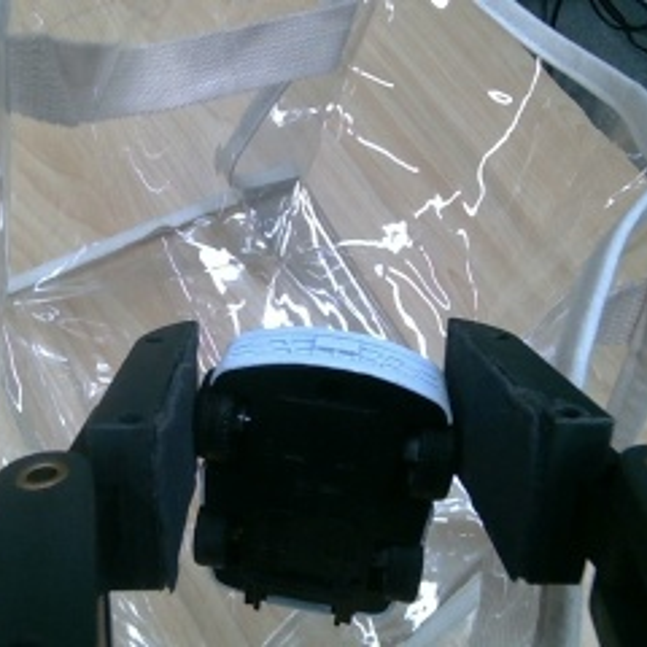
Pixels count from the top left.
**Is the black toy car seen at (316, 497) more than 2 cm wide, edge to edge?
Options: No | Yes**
Yes

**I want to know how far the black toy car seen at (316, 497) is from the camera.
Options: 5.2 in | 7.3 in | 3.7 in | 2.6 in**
3.7 in

